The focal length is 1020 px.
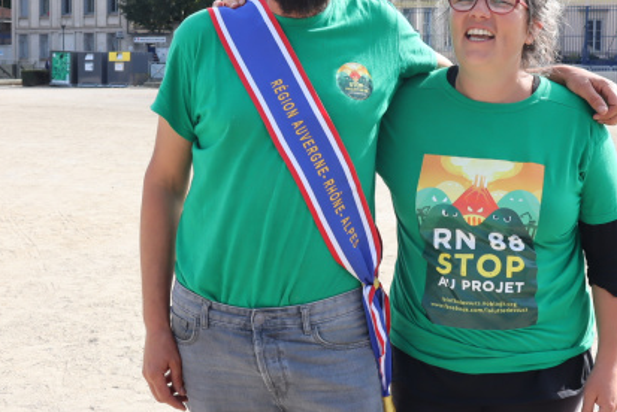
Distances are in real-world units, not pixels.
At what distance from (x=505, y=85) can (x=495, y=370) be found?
2.32 ft

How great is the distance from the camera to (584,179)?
100 inches

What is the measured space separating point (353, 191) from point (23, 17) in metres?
62.9

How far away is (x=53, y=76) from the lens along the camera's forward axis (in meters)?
45.7

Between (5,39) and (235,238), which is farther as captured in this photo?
(5,39)

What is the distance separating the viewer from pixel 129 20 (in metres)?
54.6

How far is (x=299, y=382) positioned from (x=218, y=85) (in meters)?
0.73

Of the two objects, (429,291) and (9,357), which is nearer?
(429,291)

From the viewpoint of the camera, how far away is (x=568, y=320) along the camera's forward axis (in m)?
2.60

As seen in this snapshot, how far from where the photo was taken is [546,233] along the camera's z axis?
99.3 inches

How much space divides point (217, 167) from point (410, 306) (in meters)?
0.63

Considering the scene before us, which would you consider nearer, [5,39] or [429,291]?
[429,291]

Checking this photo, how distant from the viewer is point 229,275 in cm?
247

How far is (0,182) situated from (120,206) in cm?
237

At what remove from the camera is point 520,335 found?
2.53m

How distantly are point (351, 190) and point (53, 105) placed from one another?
26.9m

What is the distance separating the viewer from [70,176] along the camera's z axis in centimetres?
1234

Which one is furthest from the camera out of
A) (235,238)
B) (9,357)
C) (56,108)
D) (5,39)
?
(5,39)

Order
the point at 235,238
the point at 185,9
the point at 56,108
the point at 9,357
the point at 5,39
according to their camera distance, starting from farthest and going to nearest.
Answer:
the point at 5,39, the point at 185,9, the point at 56,108, the point at 9,357, the point at 235,238

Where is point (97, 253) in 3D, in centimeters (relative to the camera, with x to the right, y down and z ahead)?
(-165, 36, 803)

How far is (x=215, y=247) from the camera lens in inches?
96.9

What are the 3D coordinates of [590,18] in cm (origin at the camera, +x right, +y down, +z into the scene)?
(1549, -1028, 5517)

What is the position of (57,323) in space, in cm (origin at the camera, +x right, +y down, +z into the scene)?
(-147, 68, 603)
